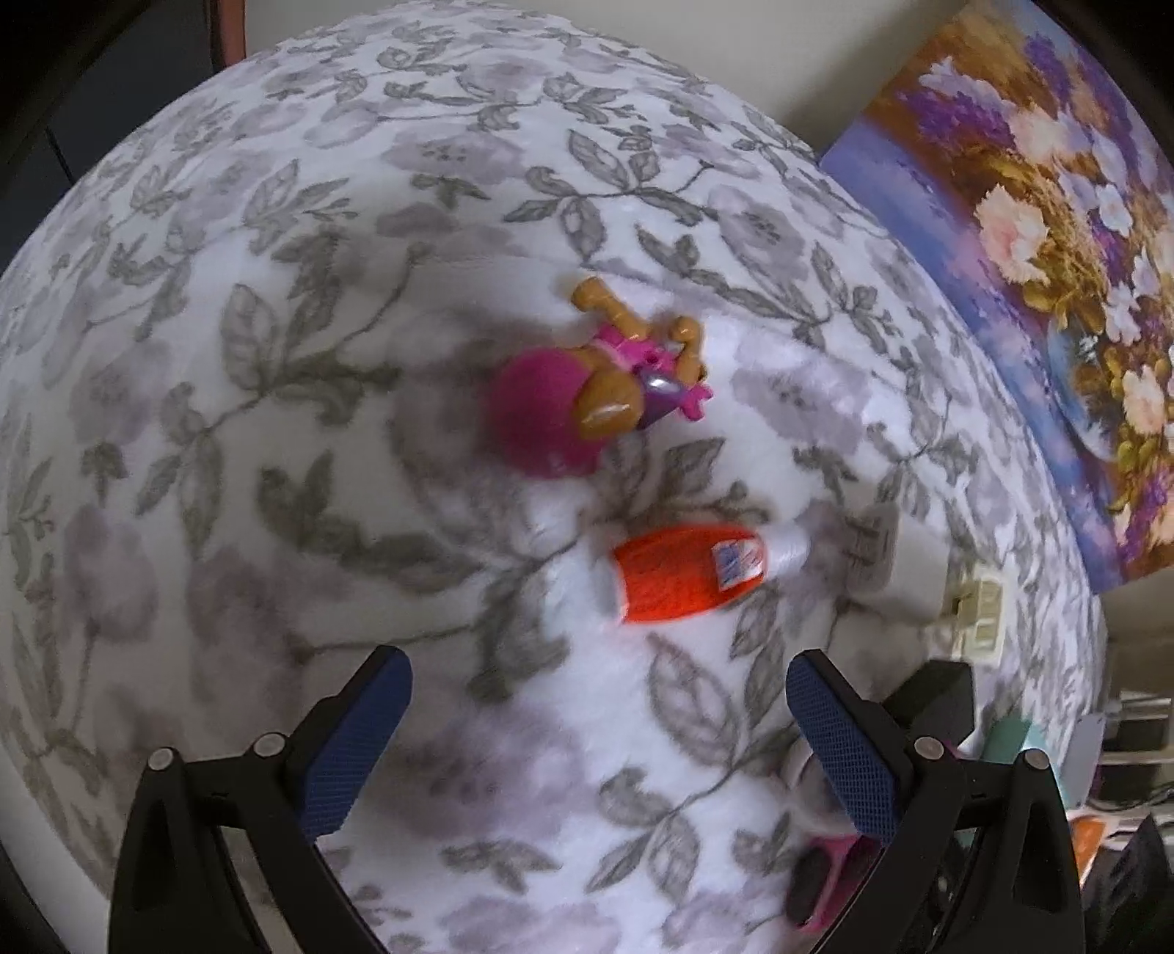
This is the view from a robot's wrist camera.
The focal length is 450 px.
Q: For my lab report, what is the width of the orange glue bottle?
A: 0.026 meters.
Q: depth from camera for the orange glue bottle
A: 0.127 meters.
